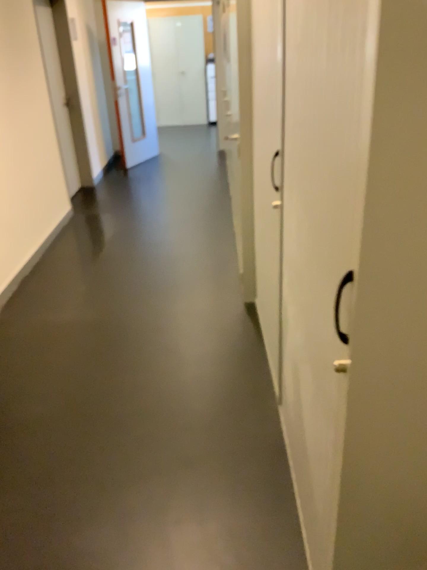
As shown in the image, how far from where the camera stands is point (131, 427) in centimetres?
214

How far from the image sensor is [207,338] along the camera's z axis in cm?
276

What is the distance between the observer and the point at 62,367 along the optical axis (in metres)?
2.58

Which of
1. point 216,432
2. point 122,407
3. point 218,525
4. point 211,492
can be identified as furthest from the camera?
point 122,407

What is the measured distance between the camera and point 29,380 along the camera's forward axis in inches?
98.0

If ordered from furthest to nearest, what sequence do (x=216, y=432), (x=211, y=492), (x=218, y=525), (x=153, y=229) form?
1. (x=153, y=229)
2. (x=216, y=432)
3. (x=211, y=492)
4. (x=218, y=525)

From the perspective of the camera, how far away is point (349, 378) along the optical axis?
0.89m

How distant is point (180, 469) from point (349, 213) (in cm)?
142

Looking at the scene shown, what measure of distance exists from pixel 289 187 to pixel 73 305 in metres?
2.14

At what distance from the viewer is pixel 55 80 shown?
4.52 metres

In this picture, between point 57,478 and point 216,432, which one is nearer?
point 57,478

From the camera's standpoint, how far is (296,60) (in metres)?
1.26

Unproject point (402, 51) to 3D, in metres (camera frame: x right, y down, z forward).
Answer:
(0.26, -0.31, 0.66)

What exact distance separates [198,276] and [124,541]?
6.75 ft

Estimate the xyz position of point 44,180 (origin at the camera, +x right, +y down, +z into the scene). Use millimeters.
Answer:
(-1442, -844, 4137)

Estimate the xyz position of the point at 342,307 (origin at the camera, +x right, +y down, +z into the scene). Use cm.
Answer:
(25, 5, 91)

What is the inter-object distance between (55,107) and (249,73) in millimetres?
2970

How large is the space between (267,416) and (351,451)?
122 cm

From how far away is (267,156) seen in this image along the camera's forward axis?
2.36 m

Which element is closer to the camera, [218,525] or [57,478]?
[218,525]

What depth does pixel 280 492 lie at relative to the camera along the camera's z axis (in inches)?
70.9

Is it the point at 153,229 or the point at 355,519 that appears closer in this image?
the point at 355,519

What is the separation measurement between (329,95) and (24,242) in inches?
126
